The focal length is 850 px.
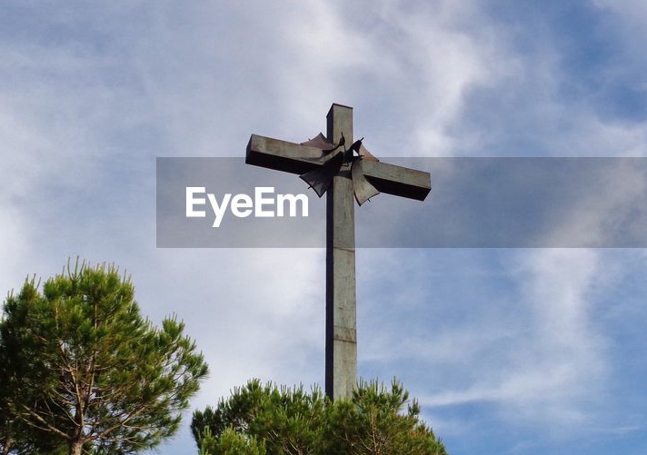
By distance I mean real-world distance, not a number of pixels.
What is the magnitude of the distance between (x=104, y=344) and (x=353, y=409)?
6.37 meters

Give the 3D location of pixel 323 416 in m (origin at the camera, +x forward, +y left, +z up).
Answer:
(23.30, -0.01, -5.12)

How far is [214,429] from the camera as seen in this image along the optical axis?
26.3m

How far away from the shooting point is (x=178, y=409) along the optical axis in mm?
21158

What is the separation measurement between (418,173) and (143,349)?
992cm

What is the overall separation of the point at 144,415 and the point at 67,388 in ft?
6.88

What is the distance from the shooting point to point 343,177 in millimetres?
24090

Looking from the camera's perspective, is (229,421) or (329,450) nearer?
(329,450)

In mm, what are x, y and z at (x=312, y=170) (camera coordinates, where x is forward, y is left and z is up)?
(24029, 320, 1614)

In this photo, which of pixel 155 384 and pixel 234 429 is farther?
pixel 234 429

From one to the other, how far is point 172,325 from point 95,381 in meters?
2.30

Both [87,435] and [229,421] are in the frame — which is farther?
[229,421]

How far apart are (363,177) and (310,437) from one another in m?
7.44

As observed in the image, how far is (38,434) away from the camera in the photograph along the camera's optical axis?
21948 mm

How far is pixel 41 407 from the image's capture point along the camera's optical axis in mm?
20129

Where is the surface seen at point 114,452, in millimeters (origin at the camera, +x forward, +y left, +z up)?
(24535, 5932, -6408)

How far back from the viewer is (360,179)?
24.4 m

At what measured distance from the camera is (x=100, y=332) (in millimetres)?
19074

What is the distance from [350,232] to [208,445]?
6903 millimetres

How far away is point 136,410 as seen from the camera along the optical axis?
2036cm

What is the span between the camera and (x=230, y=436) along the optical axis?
2296cm
